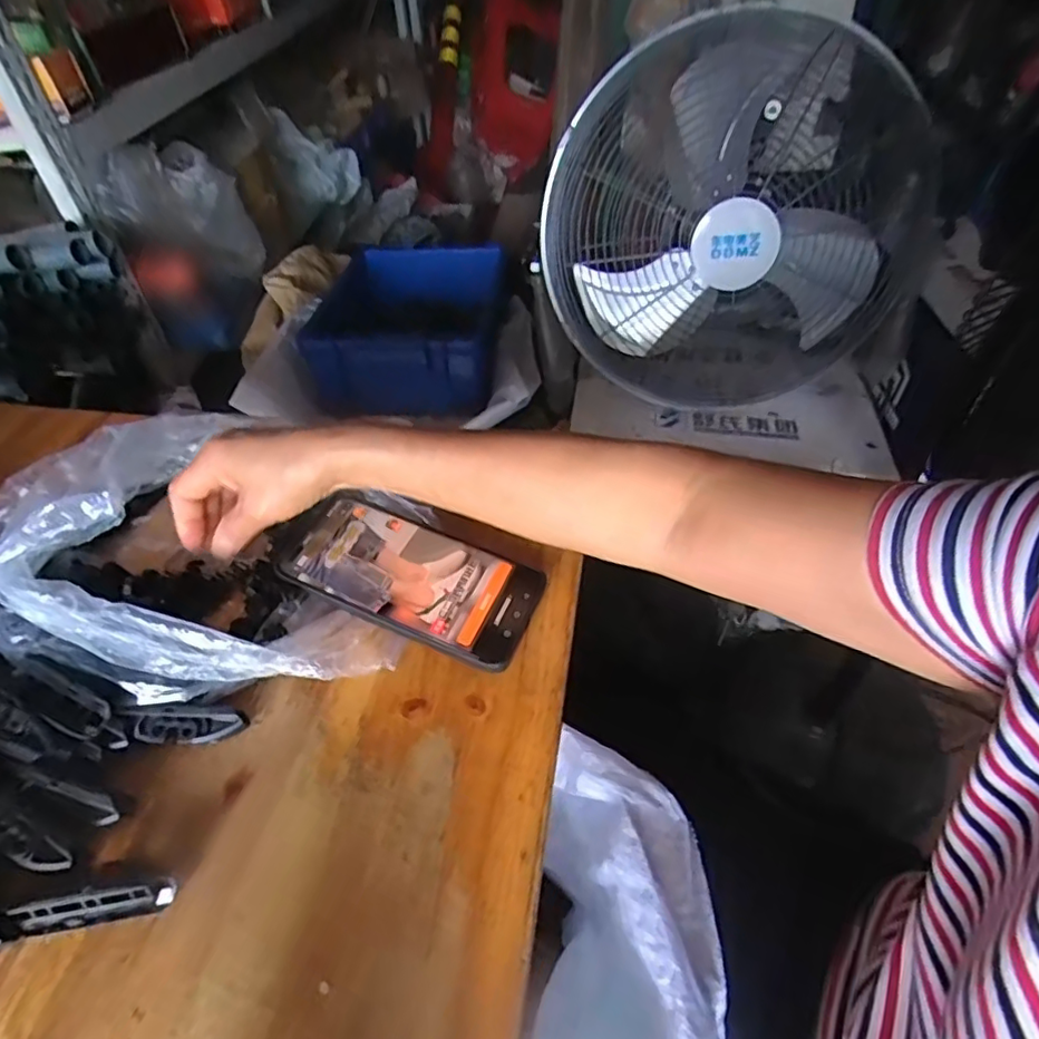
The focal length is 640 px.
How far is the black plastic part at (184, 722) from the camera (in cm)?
35.5
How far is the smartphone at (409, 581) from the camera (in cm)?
41.6
